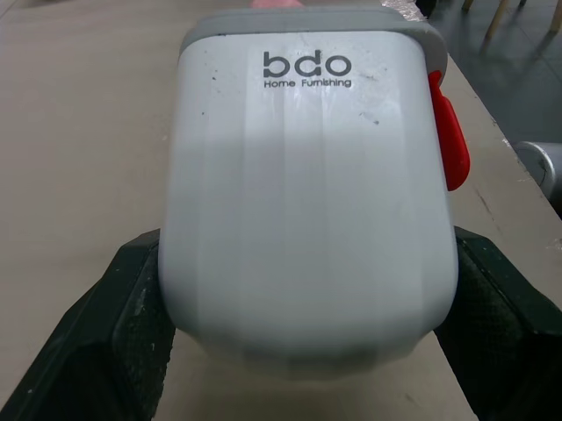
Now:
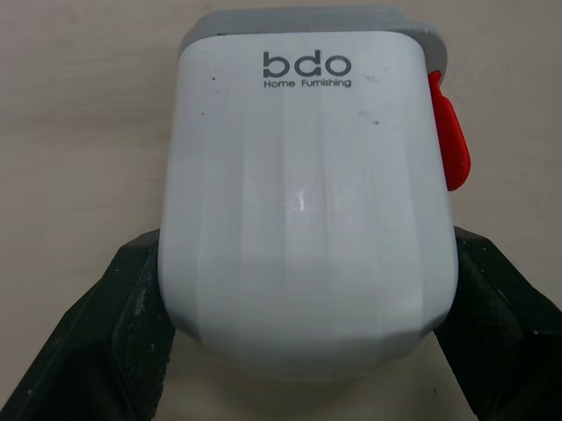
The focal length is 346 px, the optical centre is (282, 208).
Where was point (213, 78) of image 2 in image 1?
moved
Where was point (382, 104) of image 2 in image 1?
moved
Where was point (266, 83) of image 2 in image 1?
moved
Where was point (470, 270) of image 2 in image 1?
on the gripper
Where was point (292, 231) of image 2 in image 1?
moved
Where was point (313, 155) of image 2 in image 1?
moved
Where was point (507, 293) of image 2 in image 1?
on the gripper
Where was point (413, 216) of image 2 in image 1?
moved
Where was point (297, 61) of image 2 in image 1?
moved
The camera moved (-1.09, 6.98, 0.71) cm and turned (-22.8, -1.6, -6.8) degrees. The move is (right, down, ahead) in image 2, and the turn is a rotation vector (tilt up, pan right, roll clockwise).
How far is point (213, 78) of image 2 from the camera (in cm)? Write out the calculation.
Same point in image 1: it moved, so can't triangulate
Depth by eye ≈ 7.6 cm
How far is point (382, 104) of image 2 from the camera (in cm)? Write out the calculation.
Same point in image 1: it moved, so can't triangulate
Depth by eye ≈ 7.3 cm
